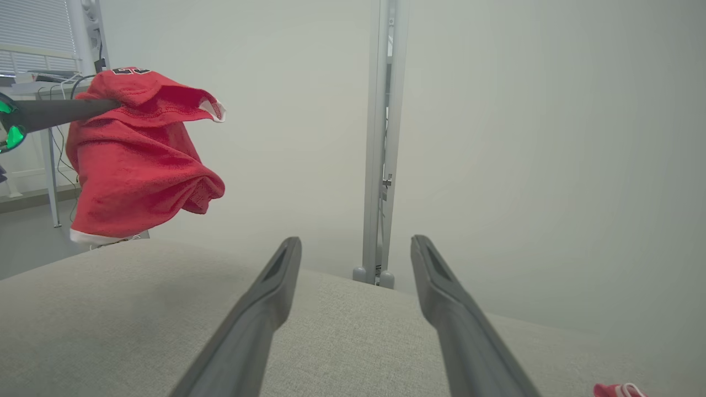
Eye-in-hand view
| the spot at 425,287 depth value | 87 mm |
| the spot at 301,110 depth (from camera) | 697 mm |
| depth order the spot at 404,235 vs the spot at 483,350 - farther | the spot at 404,235 |
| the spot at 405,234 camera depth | 674 mm |
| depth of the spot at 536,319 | 593 mm |
